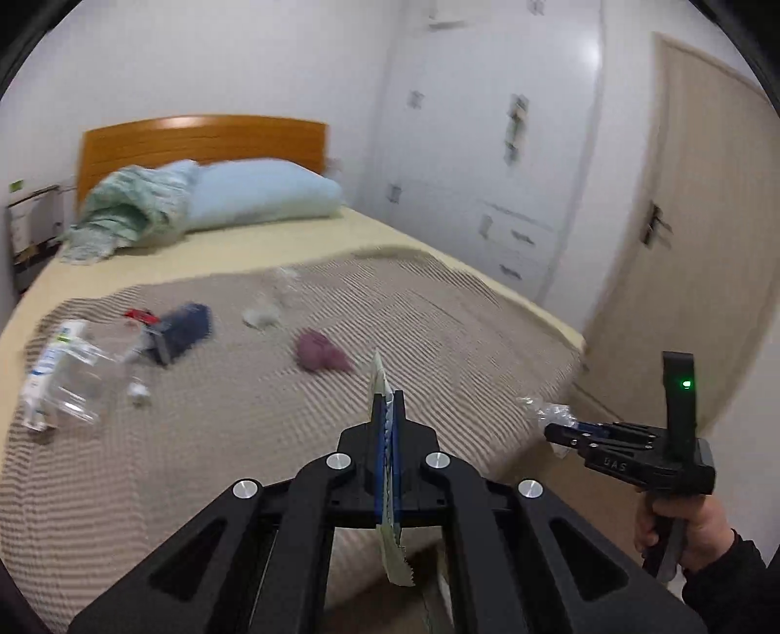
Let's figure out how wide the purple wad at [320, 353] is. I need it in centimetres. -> 8.8 centimetres
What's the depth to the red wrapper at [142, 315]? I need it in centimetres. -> 47.2 centimetres
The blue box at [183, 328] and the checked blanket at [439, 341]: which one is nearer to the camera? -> The blue box
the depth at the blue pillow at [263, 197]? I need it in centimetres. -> 118.7 centimetres
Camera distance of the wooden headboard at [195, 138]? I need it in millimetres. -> 1244 millimetres
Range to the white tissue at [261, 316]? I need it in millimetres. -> 610 millimetres
